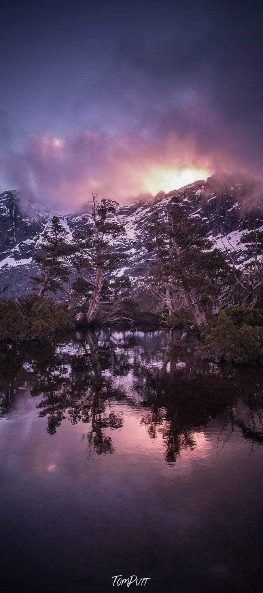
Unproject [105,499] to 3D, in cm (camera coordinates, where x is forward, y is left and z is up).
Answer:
(542, 46, -349)

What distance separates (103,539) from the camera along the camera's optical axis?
14.8 feet

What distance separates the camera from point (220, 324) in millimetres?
18203

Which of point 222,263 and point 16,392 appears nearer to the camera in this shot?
point 16,392

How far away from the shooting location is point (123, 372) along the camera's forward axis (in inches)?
637

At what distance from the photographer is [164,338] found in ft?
109

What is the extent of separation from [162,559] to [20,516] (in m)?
2.34

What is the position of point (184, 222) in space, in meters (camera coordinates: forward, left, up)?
(34.53, -5.76, 8.14)

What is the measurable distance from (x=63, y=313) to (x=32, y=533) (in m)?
33.1

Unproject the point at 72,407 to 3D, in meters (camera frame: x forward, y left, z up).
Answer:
(10.23, 1.92, -3.60)

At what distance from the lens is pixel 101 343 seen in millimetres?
28438

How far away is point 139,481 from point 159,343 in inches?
903

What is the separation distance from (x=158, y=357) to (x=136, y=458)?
1414cm

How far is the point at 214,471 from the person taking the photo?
6.29 metres

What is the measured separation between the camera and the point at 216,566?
404 centimetres

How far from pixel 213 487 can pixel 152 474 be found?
1162 millimetres

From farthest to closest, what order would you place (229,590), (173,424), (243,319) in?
(243,319)
(173,424)
(229,590)

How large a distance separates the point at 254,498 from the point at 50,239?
41.1m

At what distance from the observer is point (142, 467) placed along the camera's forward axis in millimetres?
6496

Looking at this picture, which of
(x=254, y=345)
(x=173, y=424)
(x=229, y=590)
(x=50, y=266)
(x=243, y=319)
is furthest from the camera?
(x=50, y=266)

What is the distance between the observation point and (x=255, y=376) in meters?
14.8

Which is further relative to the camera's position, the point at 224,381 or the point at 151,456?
the point at 224,381

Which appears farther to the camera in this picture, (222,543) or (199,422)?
(199,422)
